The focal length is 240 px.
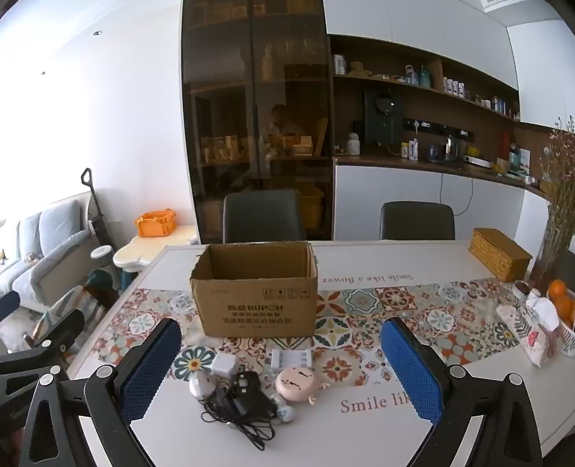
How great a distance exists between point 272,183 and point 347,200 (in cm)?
45.5

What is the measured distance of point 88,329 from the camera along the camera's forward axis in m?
0.489

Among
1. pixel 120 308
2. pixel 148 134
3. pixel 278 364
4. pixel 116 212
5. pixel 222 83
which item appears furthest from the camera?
pixel 116 212

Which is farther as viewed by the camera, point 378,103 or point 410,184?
point 378,103

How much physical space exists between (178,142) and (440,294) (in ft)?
5.968

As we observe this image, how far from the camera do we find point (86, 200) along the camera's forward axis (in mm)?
1635

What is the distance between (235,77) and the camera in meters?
1.132

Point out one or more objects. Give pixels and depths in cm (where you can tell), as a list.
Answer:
- black adapter (252,393): 31.8 cm
- white charger cube (225,365): 37.1 cm
- silver mouse (202,386): 32.6 cm
- patterned runner (395,307): 53.2 cm
- white battery holder (291,359): 40.4 cm
- woven basket (500,253)

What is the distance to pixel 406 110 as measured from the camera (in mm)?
1409

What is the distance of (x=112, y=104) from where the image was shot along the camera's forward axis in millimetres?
1432

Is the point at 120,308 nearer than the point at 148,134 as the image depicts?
Yes

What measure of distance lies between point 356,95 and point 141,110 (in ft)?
5.264

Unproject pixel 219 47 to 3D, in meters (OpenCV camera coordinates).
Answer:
(-0.370, -1.067, 1.042)

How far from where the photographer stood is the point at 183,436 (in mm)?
253

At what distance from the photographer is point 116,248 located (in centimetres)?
180.0

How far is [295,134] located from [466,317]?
1.233 meters

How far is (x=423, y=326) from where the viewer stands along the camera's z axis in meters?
0.461

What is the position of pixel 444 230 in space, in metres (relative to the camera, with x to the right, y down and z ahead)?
(0.668, -0.023, 0.878)
